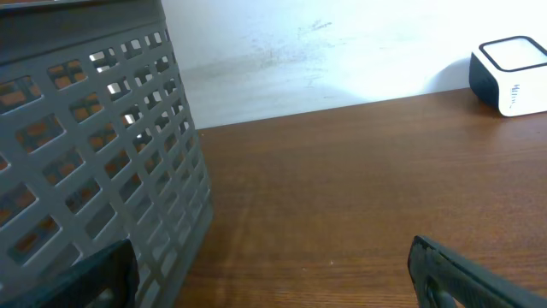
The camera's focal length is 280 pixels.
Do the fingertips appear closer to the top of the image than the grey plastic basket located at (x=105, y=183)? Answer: no
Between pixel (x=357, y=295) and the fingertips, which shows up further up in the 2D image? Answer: the fingertips
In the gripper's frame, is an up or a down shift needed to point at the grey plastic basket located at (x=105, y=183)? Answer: down
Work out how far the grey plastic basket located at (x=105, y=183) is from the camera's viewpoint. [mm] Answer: ~199 millimetres
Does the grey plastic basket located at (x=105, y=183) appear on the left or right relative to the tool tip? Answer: left
